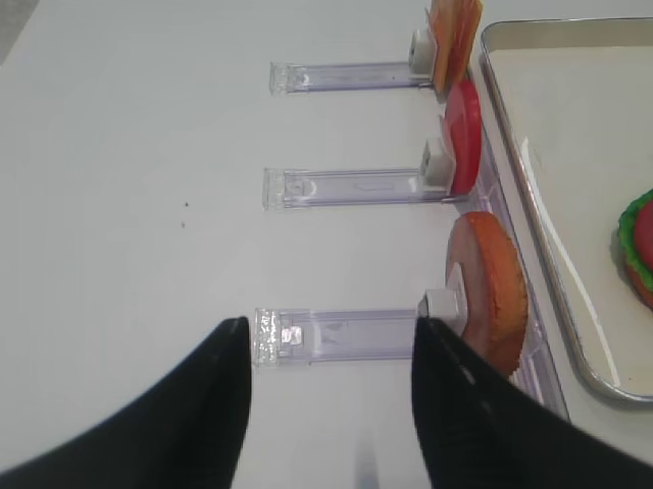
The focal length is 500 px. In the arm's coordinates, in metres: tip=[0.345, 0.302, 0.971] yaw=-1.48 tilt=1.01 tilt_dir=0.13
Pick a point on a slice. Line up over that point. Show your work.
Slice: pixel (482, 247)
Spot straight below the gripper: (350, 481)
Offset right in the picture ≈ 0.072 m
Offset up in the picture ≈ 0.089 m
Picture right, in the arm's axes = (cos(yaw), sin(yaw)) = (cos(-1.48), sin(-1.48)) = (0.091, -0.996)
Picture up, in the arm's axes = (-sin(yaw), cos(yaw)) = (0.996, 0.091)
Move = offset right × picture right + offset up × picture up = 0.072 × (0.091, -0.996) + 0.089 × (0.996, 0.091) = (0.095, -0.064) m
New position = tip + move = (0.345, 0.302) + (0.095, -0.064) = (0.440, 0.238) m
Distance to move = √(0.095² + (-0.064)²) = 0.115 m
Lined up before moving (within 0.02 m)? 0.115 ≥ 0.02, so no
